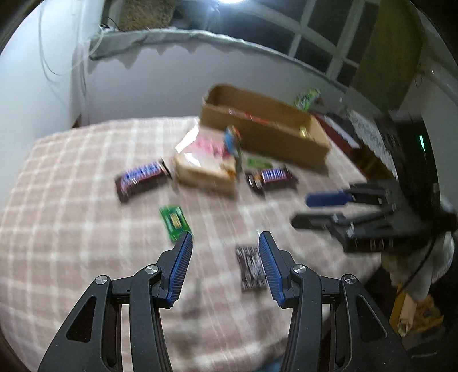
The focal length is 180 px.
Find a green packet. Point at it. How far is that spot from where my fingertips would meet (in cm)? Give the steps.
Where the fingertips would meet: pixel (225, 236), depth: about 13.1 cm
Green packet: pixel (175, 222), depth: about 18.4 cm
Ahead = object depth - fingertip depth = 18.4 - 13.1 = 5.3 cm
Right of the fingertips: about -5.4 cm
Down from the fingertips: about 0.0 cm
Distance = sqrt(ahead^2 + right^2 + down^2) = sqrt(5.3^2 + (-5.4)^2 + 0.0^2) = 7.6 cm
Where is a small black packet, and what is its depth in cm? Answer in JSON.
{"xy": [251, 268], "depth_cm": 16.4}
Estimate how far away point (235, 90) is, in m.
0.38
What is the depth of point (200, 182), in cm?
21.8
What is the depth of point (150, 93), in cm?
60.1
